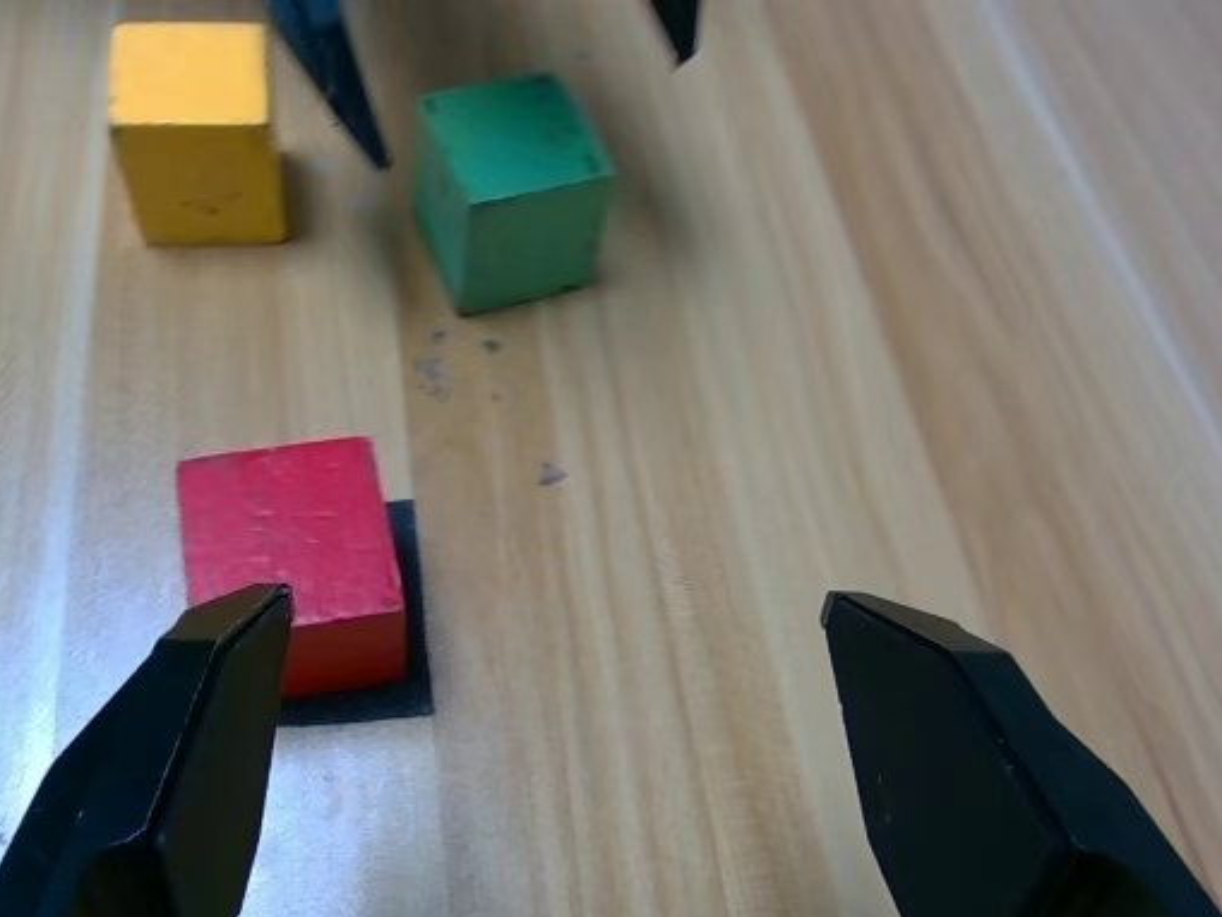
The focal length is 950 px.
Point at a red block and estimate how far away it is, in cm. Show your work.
Pixel: (286, 550)
Opposite edges: (276, 447), (309, 695)
Apparent size = sqrt((309 - 276)**2 + (695 - 447)**2) = 250 px
Physical size ~ 5.1 cm
Depth = focal length * physical size / apparent size = 950 * 5.1 / 250 = 19.4 cm
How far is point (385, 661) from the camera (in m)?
0.193
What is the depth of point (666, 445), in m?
0.239
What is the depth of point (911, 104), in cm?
30.2
